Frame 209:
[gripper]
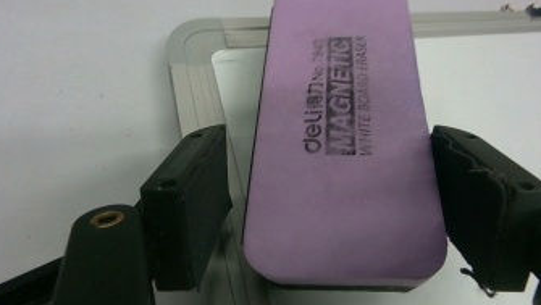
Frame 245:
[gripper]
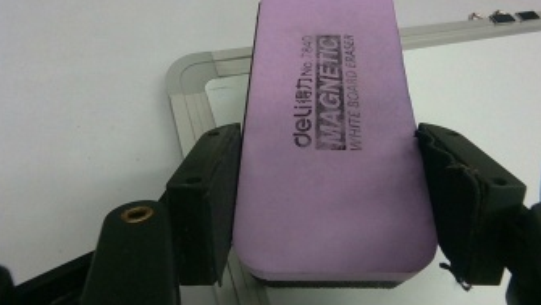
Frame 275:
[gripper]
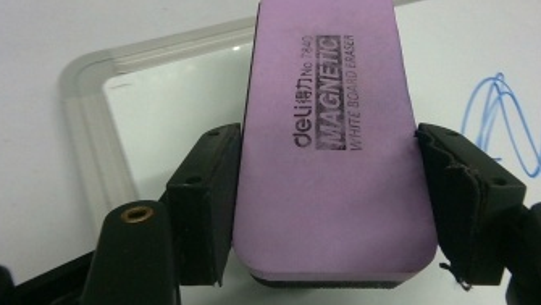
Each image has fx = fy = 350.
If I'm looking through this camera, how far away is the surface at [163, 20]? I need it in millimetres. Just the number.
204

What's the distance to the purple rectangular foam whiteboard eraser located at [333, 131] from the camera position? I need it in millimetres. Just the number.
88

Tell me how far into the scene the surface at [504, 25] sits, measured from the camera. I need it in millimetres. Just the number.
219

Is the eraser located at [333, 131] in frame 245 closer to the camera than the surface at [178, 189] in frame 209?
No

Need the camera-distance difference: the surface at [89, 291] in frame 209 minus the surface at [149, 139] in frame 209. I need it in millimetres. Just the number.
-83

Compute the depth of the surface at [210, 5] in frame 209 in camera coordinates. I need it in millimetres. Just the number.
175

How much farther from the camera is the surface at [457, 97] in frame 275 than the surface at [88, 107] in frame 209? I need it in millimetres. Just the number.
44

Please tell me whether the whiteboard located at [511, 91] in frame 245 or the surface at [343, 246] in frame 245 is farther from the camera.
whiteboard located at [511, 91] in frame 245

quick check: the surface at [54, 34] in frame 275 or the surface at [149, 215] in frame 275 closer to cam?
surface at [149, 215] in frame 275

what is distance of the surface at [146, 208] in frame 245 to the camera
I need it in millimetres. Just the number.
69

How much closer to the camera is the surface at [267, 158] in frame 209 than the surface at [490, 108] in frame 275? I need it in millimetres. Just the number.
91

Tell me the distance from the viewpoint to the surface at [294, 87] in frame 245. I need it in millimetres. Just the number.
96

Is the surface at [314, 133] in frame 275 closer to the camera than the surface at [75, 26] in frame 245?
Yes

